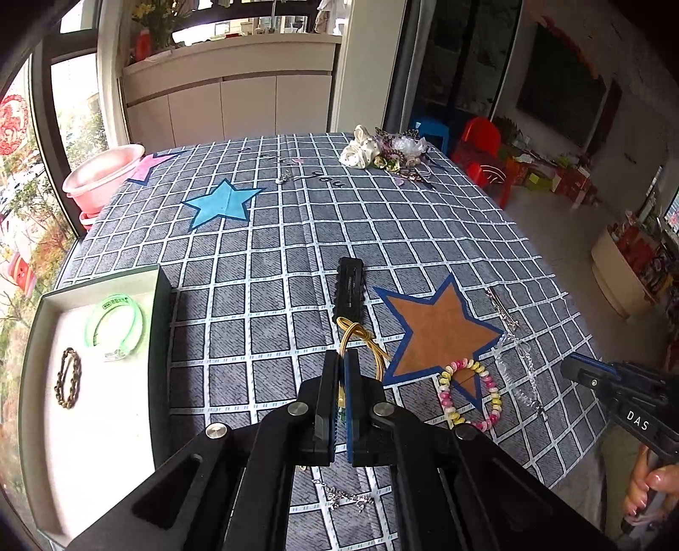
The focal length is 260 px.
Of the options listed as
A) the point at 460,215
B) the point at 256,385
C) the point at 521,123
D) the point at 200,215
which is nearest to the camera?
the point at 256,385

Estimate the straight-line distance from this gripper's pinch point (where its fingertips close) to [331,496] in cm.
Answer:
11.5

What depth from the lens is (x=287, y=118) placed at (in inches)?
45.94

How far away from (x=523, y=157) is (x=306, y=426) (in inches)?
108.70

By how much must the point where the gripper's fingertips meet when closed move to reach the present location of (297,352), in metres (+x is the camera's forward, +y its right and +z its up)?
(0.087, -0.039, -0.019)

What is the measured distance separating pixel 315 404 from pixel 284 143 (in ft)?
1.823

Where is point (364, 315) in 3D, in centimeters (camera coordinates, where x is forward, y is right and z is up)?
(24.9, 2.1, -2.5)

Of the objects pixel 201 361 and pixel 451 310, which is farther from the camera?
pixel 451 310

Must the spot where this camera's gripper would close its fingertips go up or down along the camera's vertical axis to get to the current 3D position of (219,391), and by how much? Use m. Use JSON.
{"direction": "down", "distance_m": 0.048}

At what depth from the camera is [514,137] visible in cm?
193.3

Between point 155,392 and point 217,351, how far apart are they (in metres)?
0.069

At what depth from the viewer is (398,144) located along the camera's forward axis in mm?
468

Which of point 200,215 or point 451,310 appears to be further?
point 200,215

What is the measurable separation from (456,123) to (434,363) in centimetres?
188.9

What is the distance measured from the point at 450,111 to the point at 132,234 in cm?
202.1

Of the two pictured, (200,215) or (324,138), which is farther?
(324,138)

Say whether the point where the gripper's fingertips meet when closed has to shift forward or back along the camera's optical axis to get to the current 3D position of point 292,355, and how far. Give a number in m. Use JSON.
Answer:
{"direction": "forward", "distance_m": 0.085}

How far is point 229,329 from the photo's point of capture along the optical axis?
22.0 centimetres

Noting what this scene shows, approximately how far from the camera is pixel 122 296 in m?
0.206

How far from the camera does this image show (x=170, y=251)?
0.887 ft

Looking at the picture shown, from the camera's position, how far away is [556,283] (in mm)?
320

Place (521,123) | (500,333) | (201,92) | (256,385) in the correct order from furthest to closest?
(521,123) → (201,92) → (500,333) → (256,385)

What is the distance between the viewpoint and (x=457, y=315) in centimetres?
26.2

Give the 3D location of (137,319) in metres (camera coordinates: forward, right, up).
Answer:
(0.204, -0.207, -0.030)

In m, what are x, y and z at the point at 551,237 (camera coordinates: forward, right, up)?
(1.525, 1.619, 0.403)

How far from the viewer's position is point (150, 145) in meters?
0.977

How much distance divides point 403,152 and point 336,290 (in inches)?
14.78
